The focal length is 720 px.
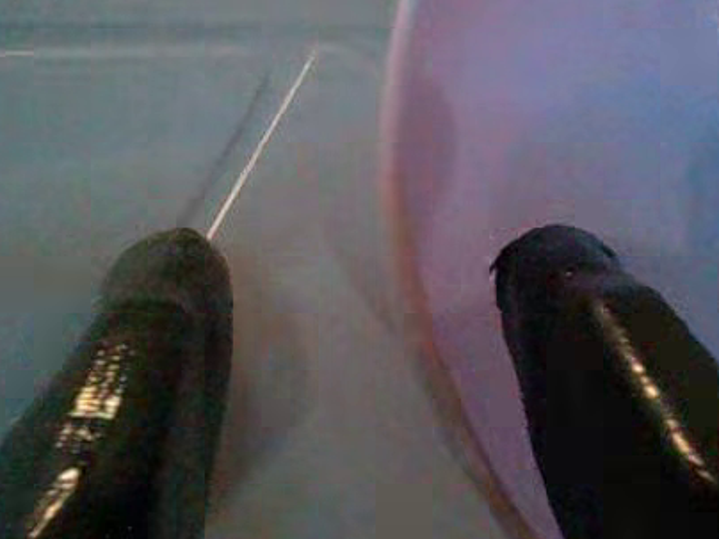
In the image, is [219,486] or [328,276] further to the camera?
[328,276]

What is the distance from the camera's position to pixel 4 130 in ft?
0.309

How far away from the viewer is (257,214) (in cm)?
11.0

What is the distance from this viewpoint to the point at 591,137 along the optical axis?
13.2 cm

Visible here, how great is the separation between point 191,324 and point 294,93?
58 millimetres

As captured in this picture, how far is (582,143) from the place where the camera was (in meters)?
0.131

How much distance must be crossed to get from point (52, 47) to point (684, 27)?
0.111 metres

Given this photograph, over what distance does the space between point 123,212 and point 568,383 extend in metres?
0.061

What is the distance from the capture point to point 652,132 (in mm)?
137

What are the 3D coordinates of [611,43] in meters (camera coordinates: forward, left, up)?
(0.129, -0.045, 0.041)

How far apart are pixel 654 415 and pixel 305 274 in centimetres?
5.8

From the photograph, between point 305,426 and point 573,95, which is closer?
point 305,426

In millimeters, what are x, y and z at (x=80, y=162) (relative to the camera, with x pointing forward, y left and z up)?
(97, 39, 15)

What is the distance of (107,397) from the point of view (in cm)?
6.8

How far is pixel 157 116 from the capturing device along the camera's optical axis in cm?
10.8

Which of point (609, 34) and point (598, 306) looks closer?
point (598, 306)

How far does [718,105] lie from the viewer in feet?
0.462
